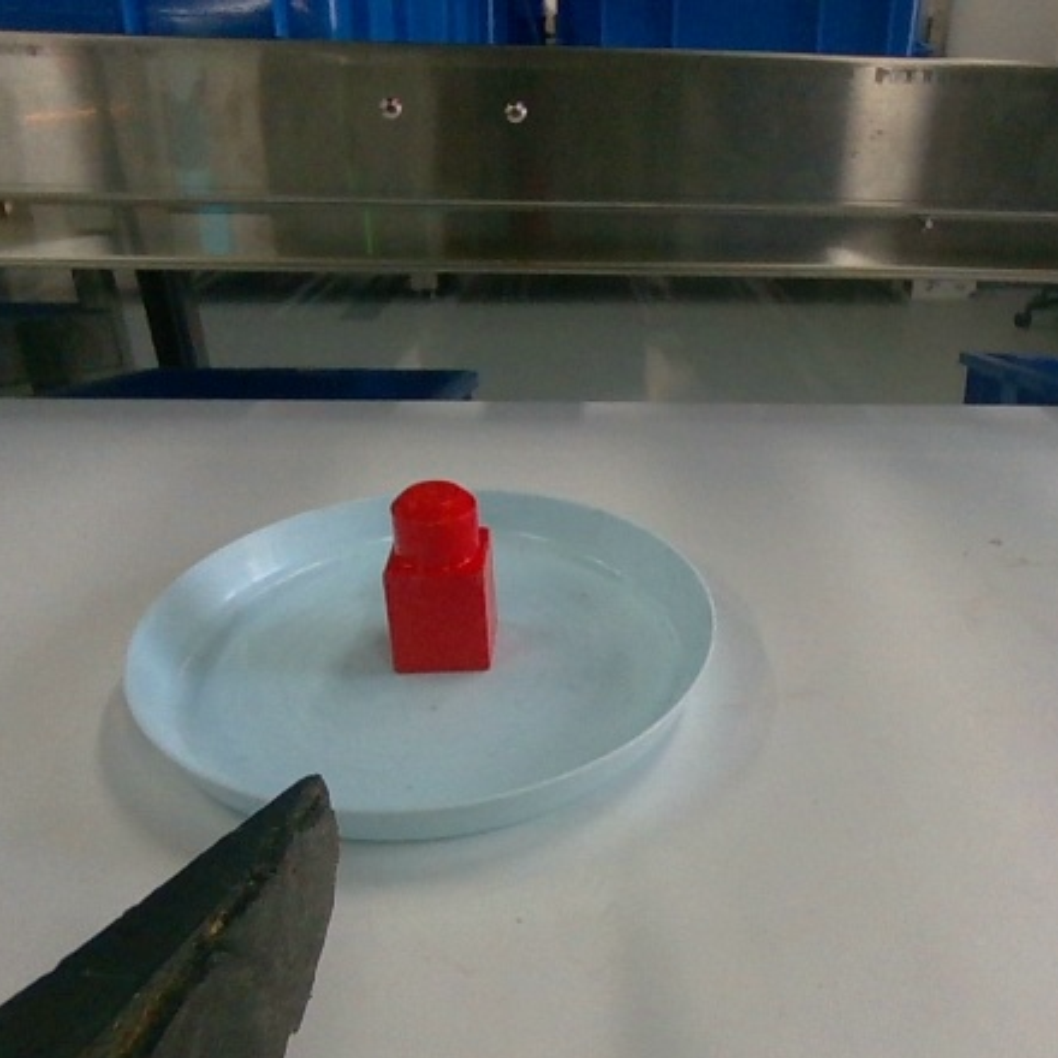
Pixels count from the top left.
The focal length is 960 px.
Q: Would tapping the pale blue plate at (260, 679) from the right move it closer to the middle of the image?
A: no
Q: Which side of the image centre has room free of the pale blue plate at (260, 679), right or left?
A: right
